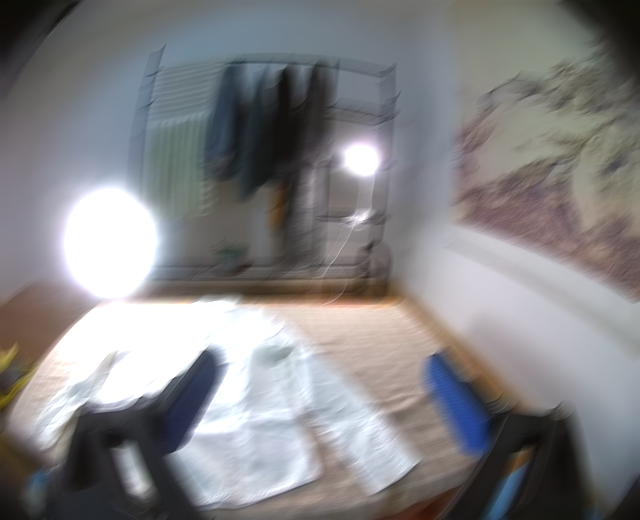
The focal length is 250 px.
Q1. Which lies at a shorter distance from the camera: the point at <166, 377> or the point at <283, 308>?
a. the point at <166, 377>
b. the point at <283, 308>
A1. a

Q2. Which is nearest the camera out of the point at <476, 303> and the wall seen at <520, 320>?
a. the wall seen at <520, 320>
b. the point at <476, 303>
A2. a

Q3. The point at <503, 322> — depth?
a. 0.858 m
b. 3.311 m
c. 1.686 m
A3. a

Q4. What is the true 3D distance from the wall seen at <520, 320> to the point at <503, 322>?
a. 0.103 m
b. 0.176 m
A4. a

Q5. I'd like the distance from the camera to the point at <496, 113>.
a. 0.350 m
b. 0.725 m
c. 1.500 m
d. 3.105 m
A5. b

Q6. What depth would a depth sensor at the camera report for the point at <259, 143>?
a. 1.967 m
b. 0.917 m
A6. b

